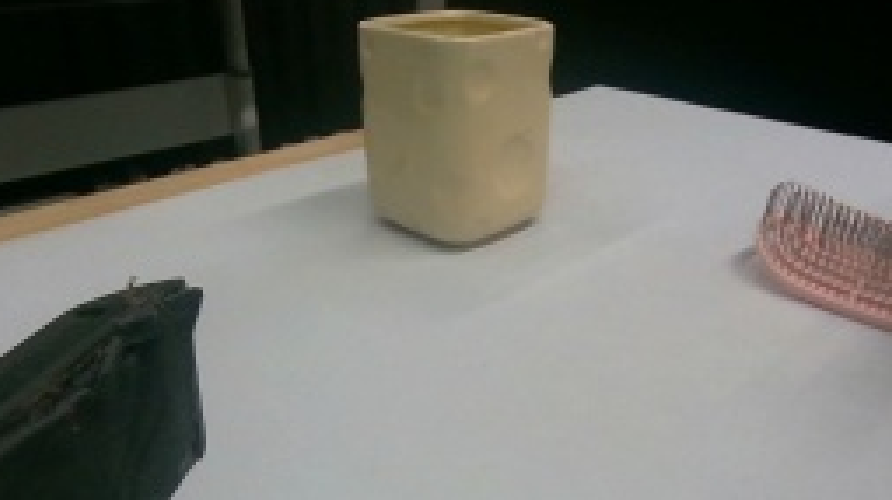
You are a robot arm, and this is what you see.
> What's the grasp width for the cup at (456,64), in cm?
The cup at (456,64) is roughly 9.7 cm across.
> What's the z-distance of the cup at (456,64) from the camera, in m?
Relative to the camera, the cup at (456,64) sits at a depth of 0.357 m.
